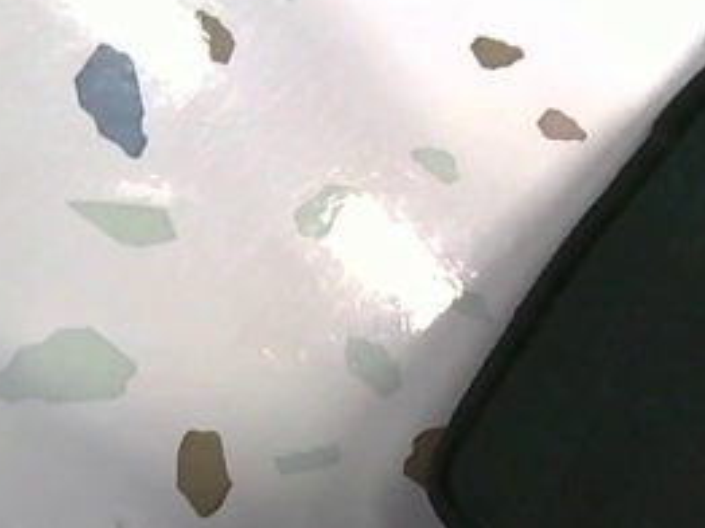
In this image, the depth of the spot at pixel (x=187, y=294) is roughly 17.0 centimeters.
The spot at pixel (x=256, y=370) lies at roughly 17.1 centimeters from the camera.
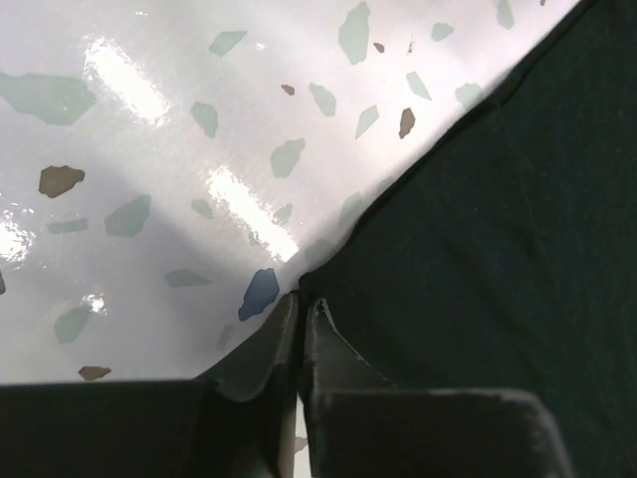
In this image, the depth of the spot at pixel (x=377, y=164) is roughly 15.8 centimeters.
The spot at pixel (x=148, y=35) lies at roughly 11.8 centimeters from the camera.
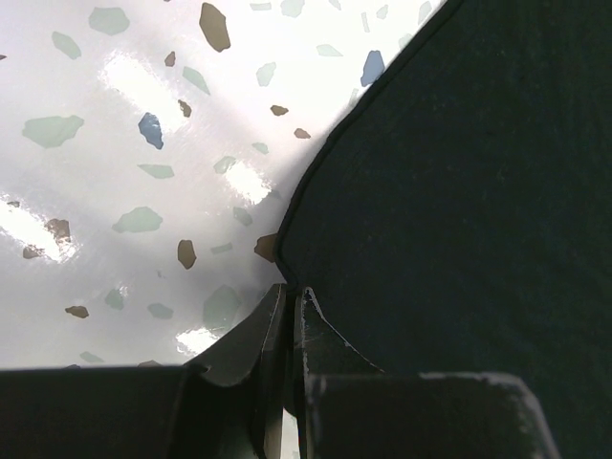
In this image, the depth of the spot at pixel (x=132, y=274) is roughly 16.7 centimeters.
The spot at pixel (x=412, y=193) lies at roughly 21.9 centimeters from the camera.
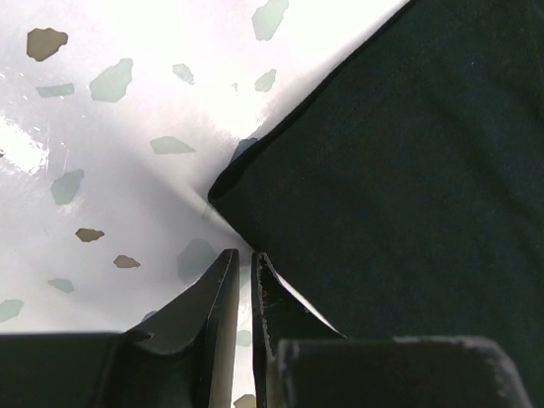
In this image, the depth of the spot at pixel (x=157, y=281) is roughly 14.5 centimeters.
The spot at pixel (x=428, y=184) lies at roughly 16.9 centimeters from the camera.
